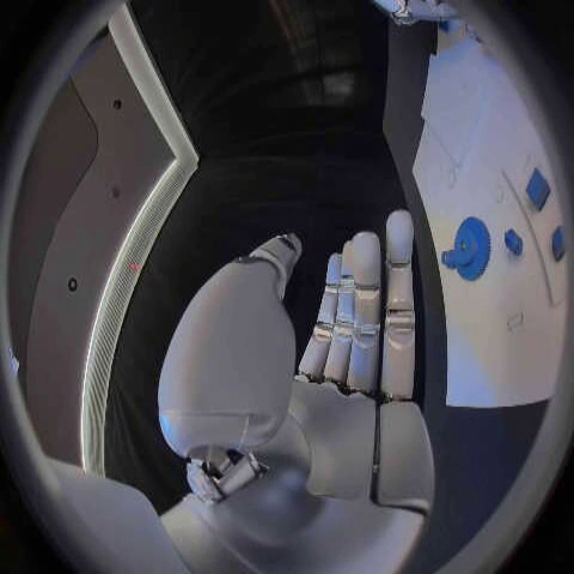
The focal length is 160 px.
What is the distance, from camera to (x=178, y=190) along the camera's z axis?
1.14 m

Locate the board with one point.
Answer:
(478,347)
